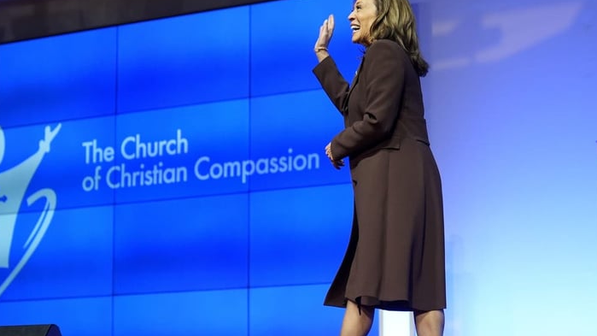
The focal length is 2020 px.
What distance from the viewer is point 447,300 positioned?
909 centimetres

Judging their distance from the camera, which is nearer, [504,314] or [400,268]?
[400,268]

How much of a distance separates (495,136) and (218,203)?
174 centimetres

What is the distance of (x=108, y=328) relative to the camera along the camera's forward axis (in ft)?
34.6

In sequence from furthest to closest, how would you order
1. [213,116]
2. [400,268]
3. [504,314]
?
[213,116] → [504,314] → [400,268]

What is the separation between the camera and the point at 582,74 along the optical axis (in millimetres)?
8849

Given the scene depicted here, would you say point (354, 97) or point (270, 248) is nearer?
point (354, 97)

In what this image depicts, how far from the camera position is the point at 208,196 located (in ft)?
33.9

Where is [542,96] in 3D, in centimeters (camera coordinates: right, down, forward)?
(109, -32, 900)

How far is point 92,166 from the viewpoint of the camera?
1104 cm

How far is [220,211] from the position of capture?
1024cm

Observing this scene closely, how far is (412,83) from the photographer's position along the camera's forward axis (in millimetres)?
6235

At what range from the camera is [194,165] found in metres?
10.5

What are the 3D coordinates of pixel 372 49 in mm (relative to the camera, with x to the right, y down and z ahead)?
(229, -366, 6238)

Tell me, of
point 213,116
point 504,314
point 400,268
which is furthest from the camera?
point 213,116

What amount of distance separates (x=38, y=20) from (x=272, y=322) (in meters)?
2.93

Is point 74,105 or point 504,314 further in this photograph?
point 74,105

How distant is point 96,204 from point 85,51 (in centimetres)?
90

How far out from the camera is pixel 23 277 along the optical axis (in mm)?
11073

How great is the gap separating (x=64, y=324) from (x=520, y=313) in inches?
117

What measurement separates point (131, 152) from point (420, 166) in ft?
16.2

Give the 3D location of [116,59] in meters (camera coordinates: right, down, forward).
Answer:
(-0.99, -0.59, 11.02)

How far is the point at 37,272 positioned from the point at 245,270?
5.07 feet
